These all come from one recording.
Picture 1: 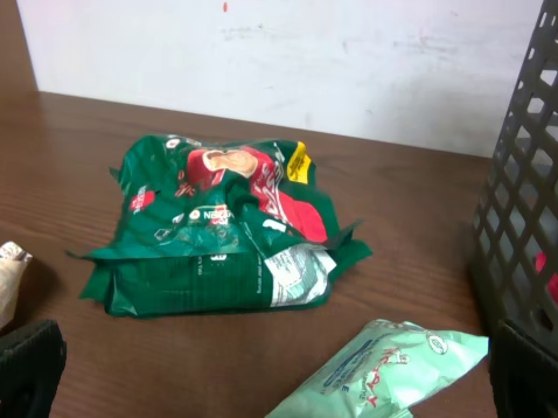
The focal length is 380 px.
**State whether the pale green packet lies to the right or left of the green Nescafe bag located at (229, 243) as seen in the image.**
right

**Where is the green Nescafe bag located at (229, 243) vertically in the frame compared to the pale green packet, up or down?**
up

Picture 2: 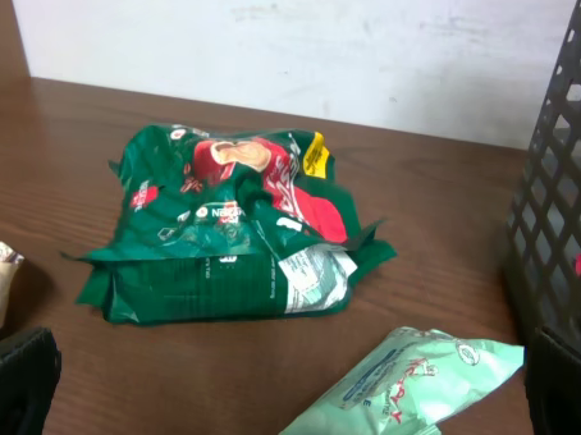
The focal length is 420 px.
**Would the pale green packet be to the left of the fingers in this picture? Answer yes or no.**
no

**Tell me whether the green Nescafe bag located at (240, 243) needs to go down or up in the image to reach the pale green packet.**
down

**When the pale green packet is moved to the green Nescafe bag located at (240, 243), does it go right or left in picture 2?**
left

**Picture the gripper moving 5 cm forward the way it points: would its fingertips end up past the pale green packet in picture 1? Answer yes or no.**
no

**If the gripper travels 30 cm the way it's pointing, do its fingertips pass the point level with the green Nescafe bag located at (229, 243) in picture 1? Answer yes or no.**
yes

